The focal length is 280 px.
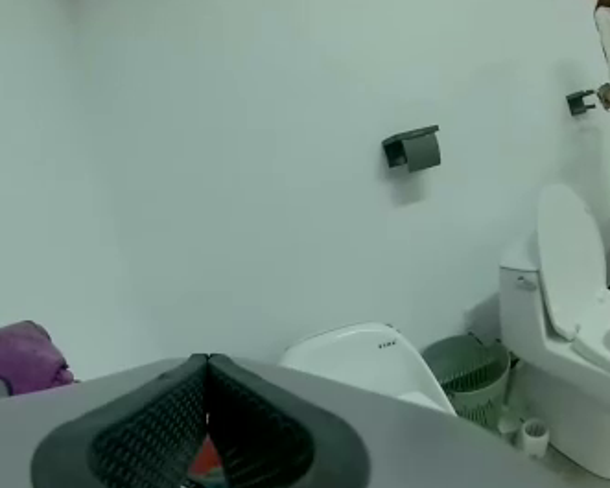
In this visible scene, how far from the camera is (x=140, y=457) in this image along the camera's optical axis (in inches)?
2.53

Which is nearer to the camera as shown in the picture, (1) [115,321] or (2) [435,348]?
(1) [115,321]

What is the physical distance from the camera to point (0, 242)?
36.3 centimetres

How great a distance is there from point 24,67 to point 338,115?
3.514 ft

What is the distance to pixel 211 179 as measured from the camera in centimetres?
92.8

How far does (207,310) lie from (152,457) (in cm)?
100.2

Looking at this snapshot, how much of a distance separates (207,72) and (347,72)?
0.522 metres

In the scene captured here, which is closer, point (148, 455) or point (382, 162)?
point (148, 455)

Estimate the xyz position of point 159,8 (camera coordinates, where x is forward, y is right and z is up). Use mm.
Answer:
(785, -513, 963)

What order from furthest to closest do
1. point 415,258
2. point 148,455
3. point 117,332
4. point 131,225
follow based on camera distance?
point 415,258 → point 131,225 → point 117,332 → point 148,455

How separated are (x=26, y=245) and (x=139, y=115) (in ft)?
2.127

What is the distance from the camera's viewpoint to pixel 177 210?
0.922m

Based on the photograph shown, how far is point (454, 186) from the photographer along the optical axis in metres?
1.088

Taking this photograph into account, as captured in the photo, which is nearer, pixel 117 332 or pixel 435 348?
pixel 117 332

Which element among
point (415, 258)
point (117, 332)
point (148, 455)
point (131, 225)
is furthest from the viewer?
point (415, 258)

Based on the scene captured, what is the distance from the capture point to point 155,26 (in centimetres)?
79.5

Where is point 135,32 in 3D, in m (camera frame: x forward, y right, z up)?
(0.779, -0.614, 0.859)

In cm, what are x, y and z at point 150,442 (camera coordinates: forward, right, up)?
(6.8, -4.2, -6.4)

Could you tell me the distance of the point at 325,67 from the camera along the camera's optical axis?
3.096ft

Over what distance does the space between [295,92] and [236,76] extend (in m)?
0.225

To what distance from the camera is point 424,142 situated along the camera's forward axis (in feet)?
3.083

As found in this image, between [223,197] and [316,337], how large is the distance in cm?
55.3

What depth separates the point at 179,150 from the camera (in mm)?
891
